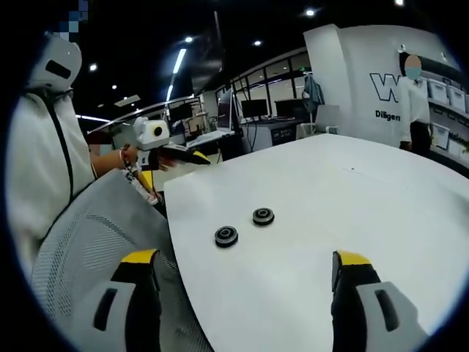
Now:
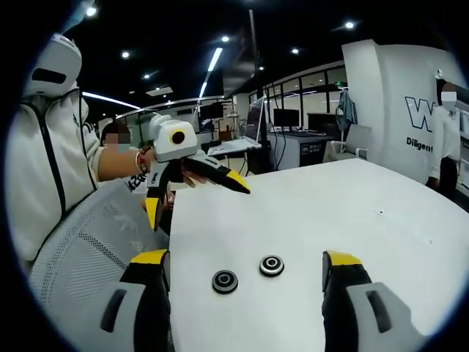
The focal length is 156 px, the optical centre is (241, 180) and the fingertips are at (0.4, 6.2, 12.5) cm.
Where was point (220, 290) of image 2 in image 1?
[222, 242]
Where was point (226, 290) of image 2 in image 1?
[228, 242]
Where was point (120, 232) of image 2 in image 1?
[124, 211]
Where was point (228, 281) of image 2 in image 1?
[228, 234]
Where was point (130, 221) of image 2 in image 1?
[131, 201]
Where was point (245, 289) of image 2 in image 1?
[244, 239]
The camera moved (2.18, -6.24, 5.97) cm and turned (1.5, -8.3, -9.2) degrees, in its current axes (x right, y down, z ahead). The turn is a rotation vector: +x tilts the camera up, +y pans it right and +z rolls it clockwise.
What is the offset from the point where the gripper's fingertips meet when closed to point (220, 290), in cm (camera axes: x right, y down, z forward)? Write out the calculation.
In image 1: (222, 242)
Lens distortion: too large to triangulate
Estimated depth ≈ 19.8 cm
Right of the camera ≈ -3.4 cm
Down from the camera ≈ 17.2 cm
Offset = (right, down, depth) − fingertips = (-3.4, 17.2, 19.8) − (0.4, 6.2, 12.5) = (-3.8, 11.0, 7.3) cm
Is that point where the fingertips would close? no
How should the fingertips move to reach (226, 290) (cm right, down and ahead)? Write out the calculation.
In image 1: (228, 242)
Lens distortion: too large to triangulate
Estimated depth ≈ 19.7 cm
Right of the camera ≈ -2.4 cm
Down from the camera ≈ 17.3 cm
Offset = (right, down, depth) − fingertips = (-2.4, 17.3, 19.7) − (0.4, 6.2, 12.5) = (-2.8, 11.1, 7.2) cm
Is that point where the fingertips would close? no
